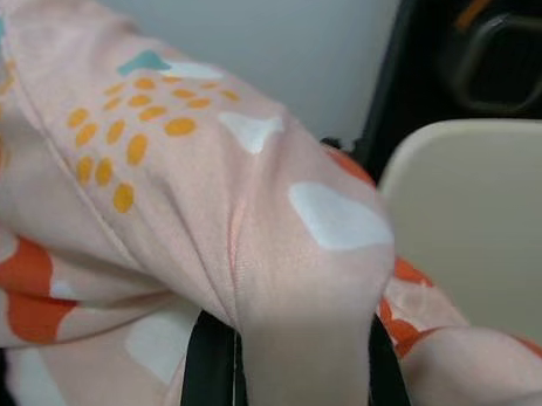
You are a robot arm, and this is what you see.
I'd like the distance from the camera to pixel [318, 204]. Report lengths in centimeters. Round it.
7 centimetres.
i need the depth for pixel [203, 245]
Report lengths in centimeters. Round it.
7 centimetres.
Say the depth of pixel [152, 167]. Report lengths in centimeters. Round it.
9 centimetres.
